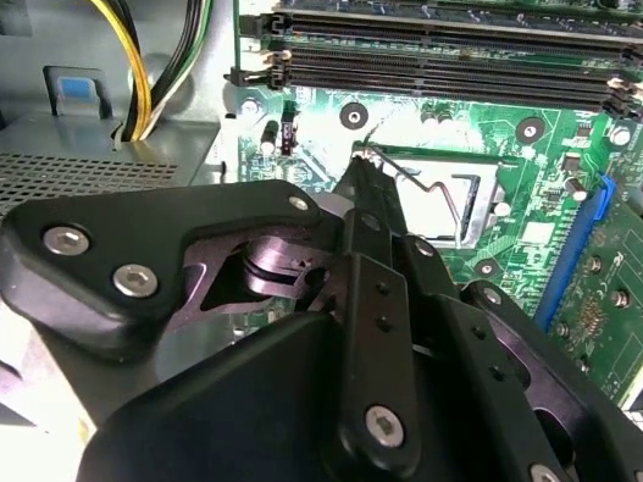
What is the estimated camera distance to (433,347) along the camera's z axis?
99 mm

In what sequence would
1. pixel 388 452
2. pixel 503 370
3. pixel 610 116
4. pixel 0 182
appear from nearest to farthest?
pixel 388 452, pixel 503 370, pixel 0 182, pixel 610 116

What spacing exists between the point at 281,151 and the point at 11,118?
0.125 metres

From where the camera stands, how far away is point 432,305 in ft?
0.343

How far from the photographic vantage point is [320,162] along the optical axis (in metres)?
0.214

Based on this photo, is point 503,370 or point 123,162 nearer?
point 503,370

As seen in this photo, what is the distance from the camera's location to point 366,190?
14.5 cm

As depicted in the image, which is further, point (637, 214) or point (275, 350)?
point (637, 214)

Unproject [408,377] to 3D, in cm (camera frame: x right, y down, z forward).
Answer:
(1.3, 2.1, 7.6)

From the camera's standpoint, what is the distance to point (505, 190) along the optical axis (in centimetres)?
21.9

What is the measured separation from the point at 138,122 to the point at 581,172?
19.0cm

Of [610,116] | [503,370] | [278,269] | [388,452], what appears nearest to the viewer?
[388,452]

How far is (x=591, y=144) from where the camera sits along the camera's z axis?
0.204 meters

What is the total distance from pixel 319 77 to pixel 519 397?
14.3 centimetres

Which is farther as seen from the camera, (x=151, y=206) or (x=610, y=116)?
(x=610, y=116)

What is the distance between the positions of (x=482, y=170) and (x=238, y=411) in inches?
6.85

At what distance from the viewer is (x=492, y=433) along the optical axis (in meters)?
0.073

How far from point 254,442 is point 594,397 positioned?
2.97 inches

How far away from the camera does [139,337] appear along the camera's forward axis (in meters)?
0.070

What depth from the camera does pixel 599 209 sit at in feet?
0.675

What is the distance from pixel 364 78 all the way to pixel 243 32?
50 mm

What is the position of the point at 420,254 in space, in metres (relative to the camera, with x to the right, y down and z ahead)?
(0.026, 0.003, 0.126)

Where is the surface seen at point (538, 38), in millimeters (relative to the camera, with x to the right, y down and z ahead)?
(81, -76, 176)
